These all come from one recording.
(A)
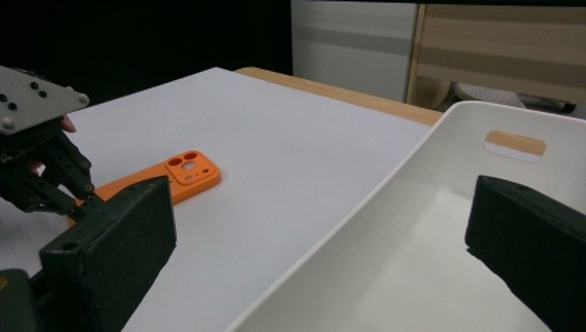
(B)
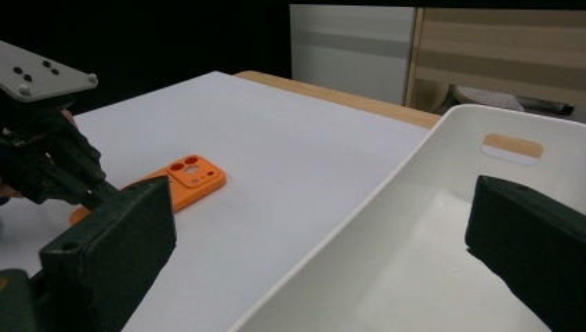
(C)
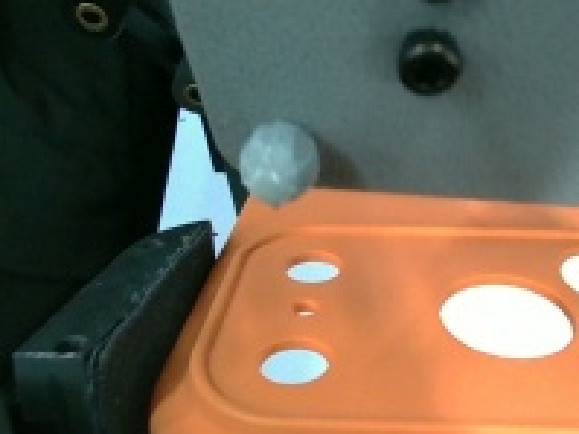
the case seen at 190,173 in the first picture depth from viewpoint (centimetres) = 33.6
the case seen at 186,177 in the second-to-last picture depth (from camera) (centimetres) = 33.8
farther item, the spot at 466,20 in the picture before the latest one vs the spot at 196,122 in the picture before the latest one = spot at 466,20 in the picture before the latest one
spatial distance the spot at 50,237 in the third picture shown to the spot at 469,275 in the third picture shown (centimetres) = 22.8
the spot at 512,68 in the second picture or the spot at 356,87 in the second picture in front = spot at 512,68 in the second picture
